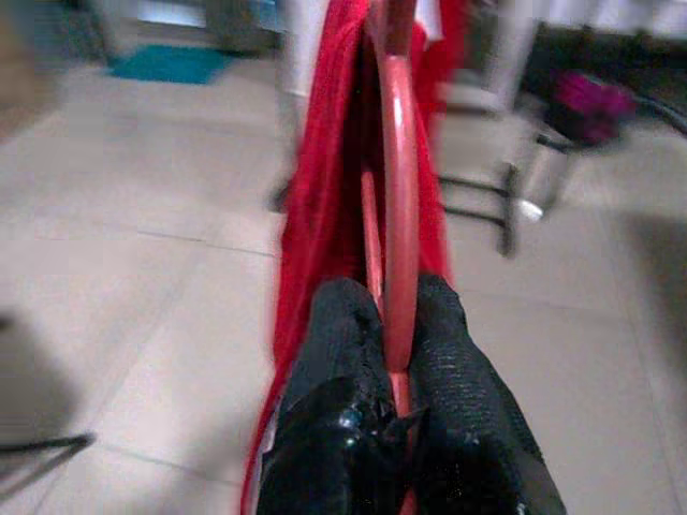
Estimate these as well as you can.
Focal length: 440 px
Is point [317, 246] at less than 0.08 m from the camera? No
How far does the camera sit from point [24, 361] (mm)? 924
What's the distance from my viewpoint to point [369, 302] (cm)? 7.7
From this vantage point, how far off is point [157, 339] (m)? 0.957
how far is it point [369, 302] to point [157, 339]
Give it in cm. 99.4
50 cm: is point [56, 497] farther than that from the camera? Yes
